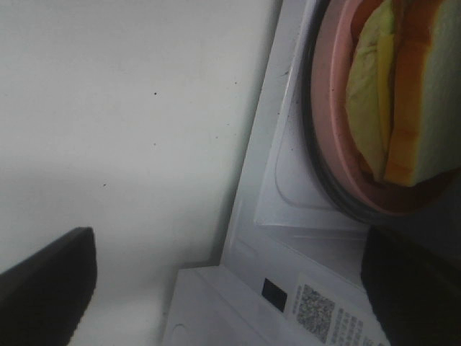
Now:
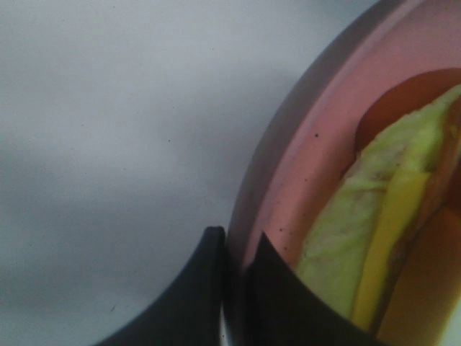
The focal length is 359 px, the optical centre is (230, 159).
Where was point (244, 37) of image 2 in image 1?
out of view
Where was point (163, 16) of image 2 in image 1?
out of view
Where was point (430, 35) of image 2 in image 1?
out of view
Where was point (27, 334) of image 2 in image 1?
out of view
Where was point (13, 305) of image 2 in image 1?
out of view
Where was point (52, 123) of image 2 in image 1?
out of view
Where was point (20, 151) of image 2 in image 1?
out of view
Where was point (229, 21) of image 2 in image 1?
out of view
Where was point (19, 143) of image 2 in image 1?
out of view
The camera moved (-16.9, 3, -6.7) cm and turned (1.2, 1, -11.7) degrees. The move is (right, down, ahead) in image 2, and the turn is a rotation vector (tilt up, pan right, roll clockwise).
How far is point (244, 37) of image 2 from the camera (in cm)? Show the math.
Match in image 1: out of view, so can't triangulate
Depth by eye ≈ 25.3 cm
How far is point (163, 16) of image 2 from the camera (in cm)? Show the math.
Match in image 1: out of view, so can't triangulate
Depth by eye ≈ 22.3 cm
